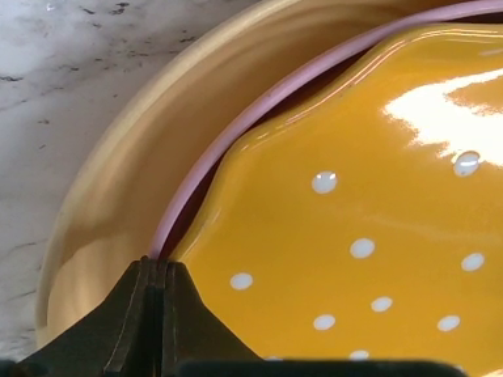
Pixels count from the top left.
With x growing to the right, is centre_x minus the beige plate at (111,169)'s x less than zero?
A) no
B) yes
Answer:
A
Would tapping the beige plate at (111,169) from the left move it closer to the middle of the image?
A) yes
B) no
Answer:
A
